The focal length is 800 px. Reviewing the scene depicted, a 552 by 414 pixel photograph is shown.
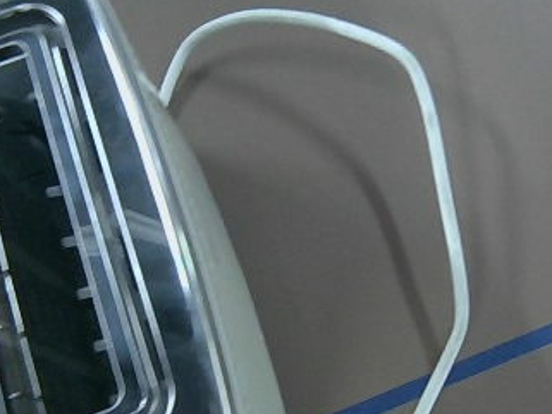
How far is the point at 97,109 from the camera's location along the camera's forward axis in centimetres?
29.3

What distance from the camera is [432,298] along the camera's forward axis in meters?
0.44

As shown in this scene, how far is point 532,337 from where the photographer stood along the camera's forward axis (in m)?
0.42

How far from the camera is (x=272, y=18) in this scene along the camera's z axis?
510 mm

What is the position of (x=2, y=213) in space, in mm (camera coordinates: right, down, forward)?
(-98, 3, 302)

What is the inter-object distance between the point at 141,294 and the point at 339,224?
8.27 inches

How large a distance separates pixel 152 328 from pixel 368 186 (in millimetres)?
230

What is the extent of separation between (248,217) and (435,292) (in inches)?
4.60

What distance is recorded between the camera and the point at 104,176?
28.4cm

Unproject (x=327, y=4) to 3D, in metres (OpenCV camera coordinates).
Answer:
(0.033, -0.127, 0.512)

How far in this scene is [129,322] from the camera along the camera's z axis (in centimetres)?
26.3

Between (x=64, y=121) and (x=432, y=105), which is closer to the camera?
(x=64, y=121)

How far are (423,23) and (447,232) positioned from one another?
0.457 ft

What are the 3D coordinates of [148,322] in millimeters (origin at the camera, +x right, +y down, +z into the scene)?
(-41, 37, 262)

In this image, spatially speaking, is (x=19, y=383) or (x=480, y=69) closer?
(x=19, y=383)

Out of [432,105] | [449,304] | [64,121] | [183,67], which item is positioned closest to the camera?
[64,121]

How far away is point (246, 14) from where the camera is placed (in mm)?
511

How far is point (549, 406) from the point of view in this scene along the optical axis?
1.332 feet

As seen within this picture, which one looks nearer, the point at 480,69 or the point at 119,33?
the point at 119,33

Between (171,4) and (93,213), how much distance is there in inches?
11.04

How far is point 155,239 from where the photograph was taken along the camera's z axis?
27.3 centimetres

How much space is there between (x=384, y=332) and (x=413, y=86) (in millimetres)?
152

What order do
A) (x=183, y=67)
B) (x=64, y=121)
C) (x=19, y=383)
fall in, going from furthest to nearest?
(x=183, y=67)
(x=64, y=121)
(x=19, y=383)
